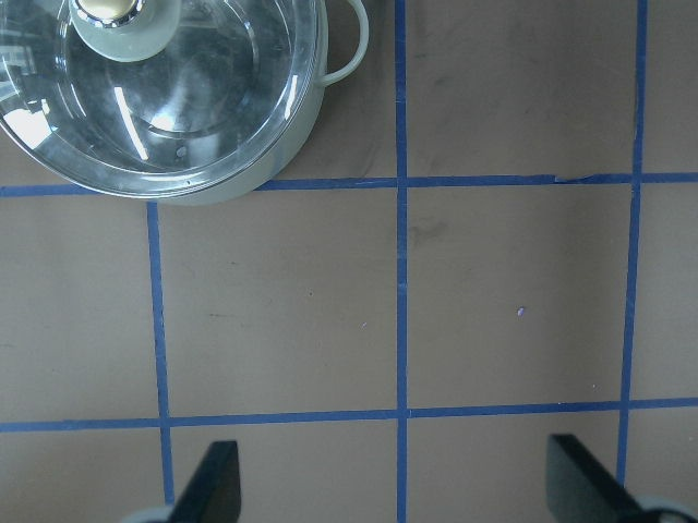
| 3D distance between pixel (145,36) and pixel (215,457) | 0.26 m |
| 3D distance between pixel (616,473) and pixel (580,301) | 0.20 m |
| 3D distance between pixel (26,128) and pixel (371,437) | 0.41 m |
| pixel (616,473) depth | 0.54 m |
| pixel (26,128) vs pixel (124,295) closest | pixel (26,128) |
